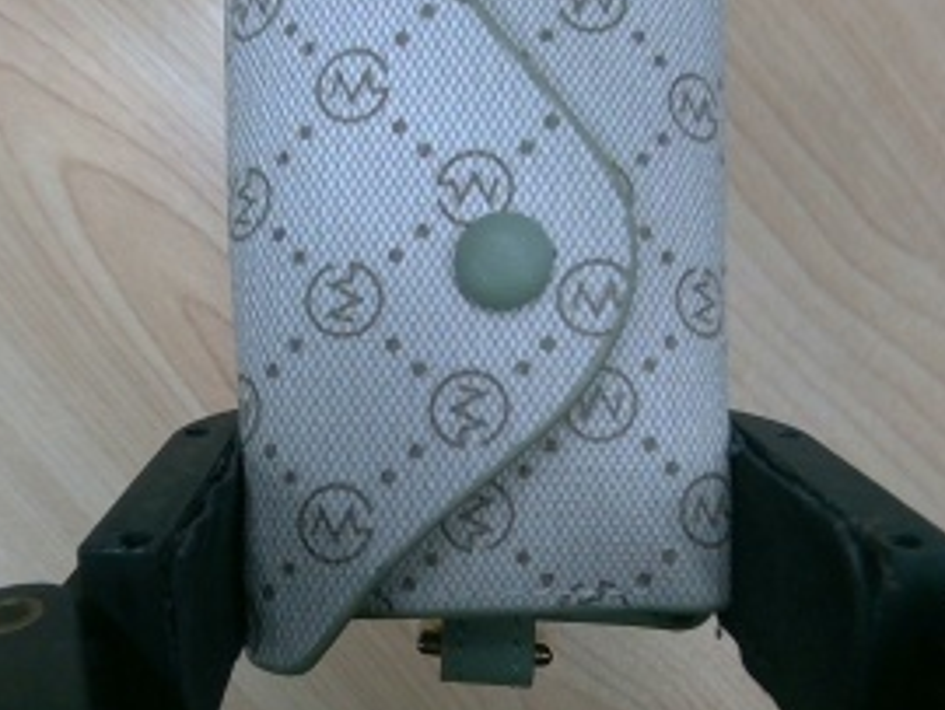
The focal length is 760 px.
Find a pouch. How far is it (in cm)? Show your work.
Position in the image: (474, 257)
Opposite edges: (240, 332), (723, 327)
Apparent size = sqrt((723 - 240)^2 + (332 - 327)^2) = 483 px
Actual size: about 5.4 cm
Depth = focal length * actual size / apparent size = 760 * 5.4 / 483 = 8.5 cm
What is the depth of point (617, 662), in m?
0.163
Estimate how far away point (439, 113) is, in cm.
8.0
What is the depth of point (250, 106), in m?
0.083
